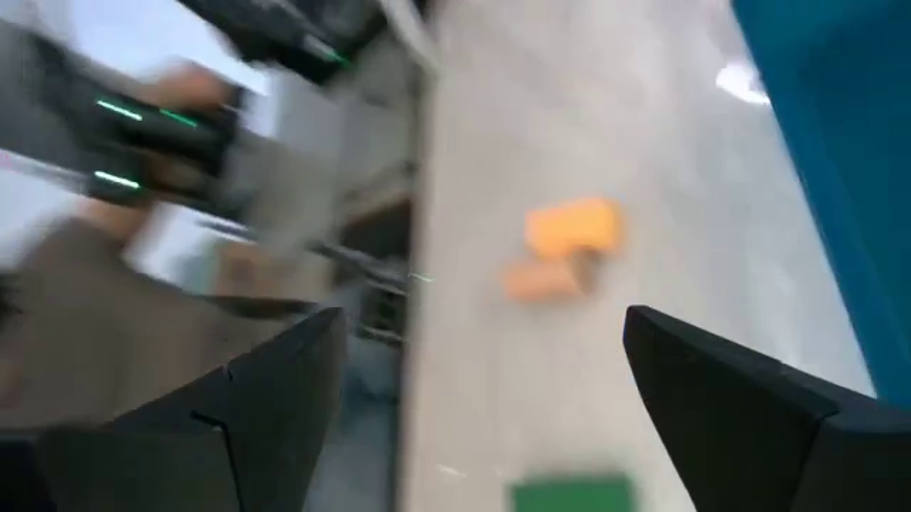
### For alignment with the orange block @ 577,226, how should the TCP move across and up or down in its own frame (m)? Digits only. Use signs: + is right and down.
(0.072, 0.037)

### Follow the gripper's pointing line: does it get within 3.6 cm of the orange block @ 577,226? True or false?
False.

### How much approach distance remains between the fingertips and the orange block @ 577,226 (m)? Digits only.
0.199

